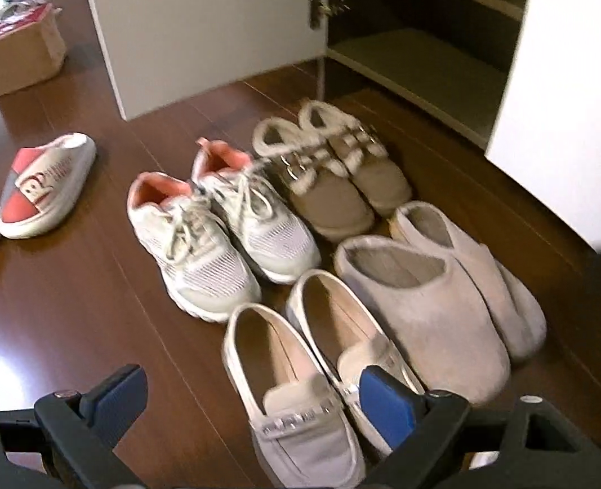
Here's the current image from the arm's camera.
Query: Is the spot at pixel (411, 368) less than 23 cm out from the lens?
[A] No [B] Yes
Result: A
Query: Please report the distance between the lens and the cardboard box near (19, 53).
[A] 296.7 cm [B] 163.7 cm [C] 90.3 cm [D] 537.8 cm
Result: C
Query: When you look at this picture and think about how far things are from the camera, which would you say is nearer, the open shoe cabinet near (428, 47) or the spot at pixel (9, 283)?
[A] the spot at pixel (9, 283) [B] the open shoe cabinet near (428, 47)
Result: A
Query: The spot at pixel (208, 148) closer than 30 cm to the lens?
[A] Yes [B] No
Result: B
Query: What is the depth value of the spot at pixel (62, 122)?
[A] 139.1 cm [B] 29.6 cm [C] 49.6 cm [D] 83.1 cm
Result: D
